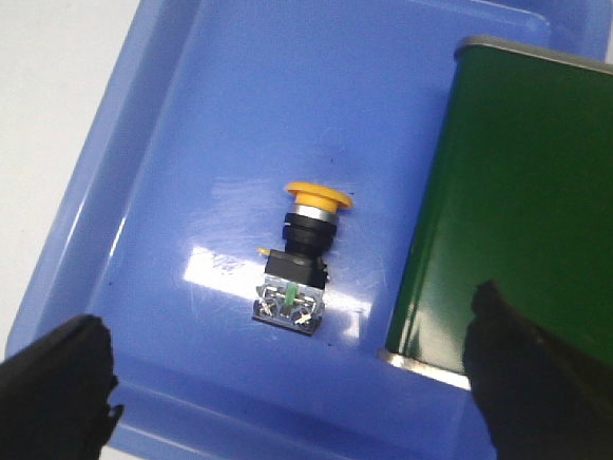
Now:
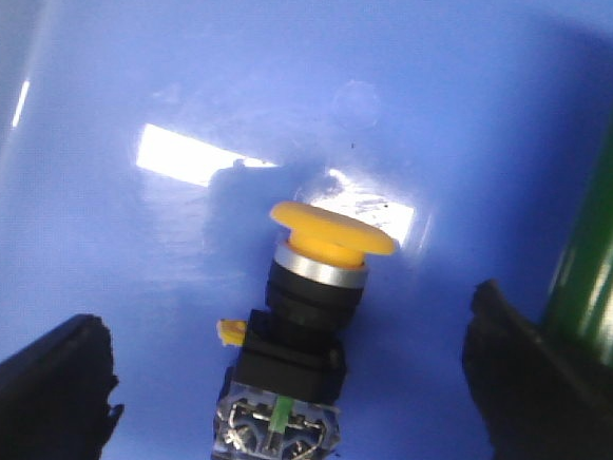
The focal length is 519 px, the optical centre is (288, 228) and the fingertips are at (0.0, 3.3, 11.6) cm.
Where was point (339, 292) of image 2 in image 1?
[322, 223]
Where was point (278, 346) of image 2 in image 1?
[288, 255]
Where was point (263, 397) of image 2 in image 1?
[281, 283]
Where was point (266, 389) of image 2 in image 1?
[282, 278]
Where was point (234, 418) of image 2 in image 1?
[265, 296]
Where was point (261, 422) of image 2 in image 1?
[280, 298]
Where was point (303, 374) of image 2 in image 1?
[302, 268]
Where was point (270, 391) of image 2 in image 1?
[284, 279]
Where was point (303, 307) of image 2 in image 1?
[303, 232]
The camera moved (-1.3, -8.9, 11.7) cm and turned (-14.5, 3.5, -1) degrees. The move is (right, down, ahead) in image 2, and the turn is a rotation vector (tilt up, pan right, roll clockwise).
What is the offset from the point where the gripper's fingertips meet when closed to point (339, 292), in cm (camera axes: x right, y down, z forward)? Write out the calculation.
Same point in image 1: (322, 223)
Lens distortion: small
With the camera's turn undone = (322, 223) rotated by (14.5, -3.5, 1) degrees = (292, 89)
Shift in y = 89 - 292 = -203 px
Pixels from centre = 89 - 228 = -139 px
Depth = (focal length * move down - pixels from centre * move ahead) / shift = (519 * (-8.9) - (-139) * 11.7) / (-203) = (-4619.1 - (-1626.3)) / (-203) = -2992.8 / (-203) = 14.7 cm
Right of the camera = (x - centre x) * depth / focal length = (339 - 288) * 14.7 / 519 = 1.4 cm
Down from the camera = (y - centre y) * depth / focal length = (292 - 228) * 14.7 / 519 = 1.8 cm
Offset = (right, down, depth) - fingertips = (1.4, 1.8, 14.7) - (0.0, 3.3, 11.6) = (1.4, -1.5, 3.1) cm
If I closed now, would that point be between the fingertips? no
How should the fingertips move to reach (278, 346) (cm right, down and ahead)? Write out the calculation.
Same point in image 1: (288, 255)
Lens distortion: small
With the camera's turn undone = (288, 255) rotated by (14.5, -3.5, 1) degrees = (256, 122)
Shift in y = 122 - 346 = -224 px
Pixels from centre = 122 - 228 = -106 px
Depth = (focal length * move down - pixels from centre * move ahead) / shift = (519 * (-8.9) - (-106) * 11.7) / (-224) = (-4619.1 - (-1240.2)) / (-224) = -3378.9 / (-224) = 15.1 cm
Right of the camera = (x - centre x) * depth / focal length = (278 - 288) * 15.1 / 519 = -0.3 cm
Down from the camera = (y - centre y) * depth / focal length = (346 - 228) * 15.1 / 519 = 3.4 cm
Offset = (right, down, depth) - fingertips = (-0.3, 3.4, 15.1) - (0.0, 3.3, 11.6) = (-0.3, 0.1, 3.5) cm
If I closed now, would that point be between the fingertips? no
